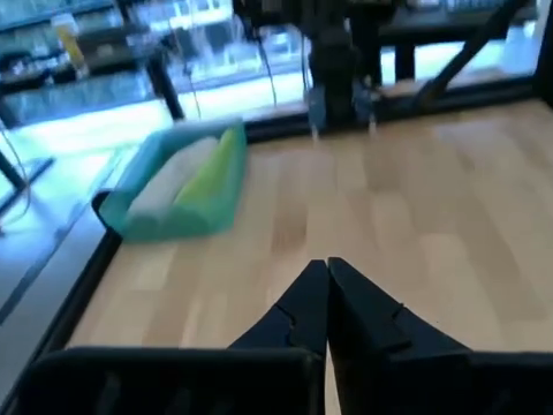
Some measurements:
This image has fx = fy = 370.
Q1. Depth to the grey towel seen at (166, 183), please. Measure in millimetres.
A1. 577 mm

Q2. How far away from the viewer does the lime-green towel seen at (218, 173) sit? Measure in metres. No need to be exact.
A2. 0.56 m

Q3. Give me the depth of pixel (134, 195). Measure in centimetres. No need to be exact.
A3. 60 cm

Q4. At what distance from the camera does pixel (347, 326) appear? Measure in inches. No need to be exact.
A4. 3 in

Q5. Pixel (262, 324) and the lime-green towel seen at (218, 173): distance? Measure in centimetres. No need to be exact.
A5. 50 cm

